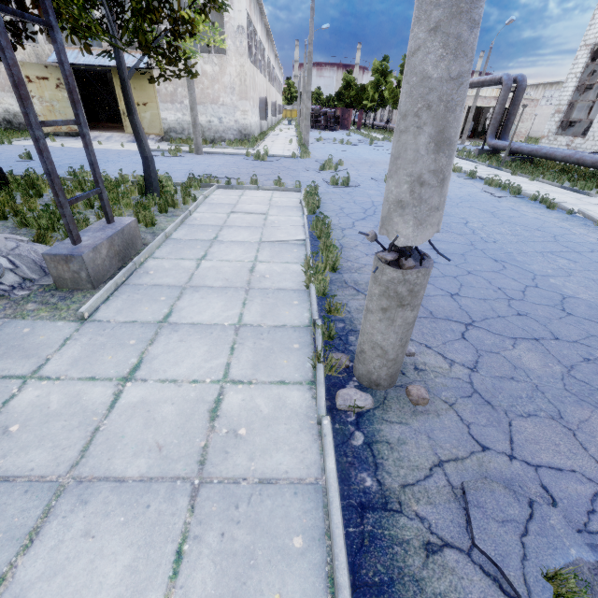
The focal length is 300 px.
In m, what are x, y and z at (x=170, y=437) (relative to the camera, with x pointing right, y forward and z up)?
(-1.13, 2.63, -1.22)

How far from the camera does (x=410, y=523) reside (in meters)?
2.16

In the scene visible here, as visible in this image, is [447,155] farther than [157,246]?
No

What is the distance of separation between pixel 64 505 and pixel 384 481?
239cm

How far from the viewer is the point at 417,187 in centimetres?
226

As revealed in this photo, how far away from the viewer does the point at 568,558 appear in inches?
78.7

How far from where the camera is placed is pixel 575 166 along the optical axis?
18.6m

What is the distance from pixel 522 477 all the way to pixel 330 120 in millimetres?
51516

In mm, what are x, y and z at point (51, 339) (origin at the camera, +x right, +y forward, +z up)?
(-2996, 3625, -493)

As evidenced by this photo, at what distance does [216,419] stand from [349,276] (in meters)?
3.45

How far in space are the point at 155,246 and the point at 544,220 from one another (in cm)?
1077

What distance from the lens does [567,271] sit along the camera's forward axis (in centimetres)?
599

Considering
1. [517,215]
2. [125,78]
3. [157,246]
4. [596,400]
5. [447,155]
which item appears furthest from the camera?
[517,215]

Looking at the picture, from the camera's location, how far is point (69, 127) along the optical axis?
21484mm

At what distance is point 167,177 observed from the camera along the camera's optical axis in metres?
9.88

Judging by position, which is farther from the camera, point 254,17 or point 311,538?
point 254,17

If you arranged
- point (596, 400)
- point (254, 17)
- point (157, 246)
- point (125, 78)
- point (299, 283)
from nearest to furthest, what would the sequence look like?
point (596, 400)
point (299, 283)
point (157, 246)
point (125, 78)
point (254, 17)

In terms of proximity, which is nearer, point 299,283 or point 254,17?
point 299,283

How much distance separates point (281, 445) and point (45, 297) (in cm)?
418

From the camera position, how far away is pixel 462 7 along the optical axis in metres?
1.87

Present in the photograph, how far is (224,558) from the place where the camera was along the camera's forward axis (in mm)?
1946

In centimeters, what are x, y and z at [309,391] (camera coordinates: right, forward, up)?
(11, 313, -97)

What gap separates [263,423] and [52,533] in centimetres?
159
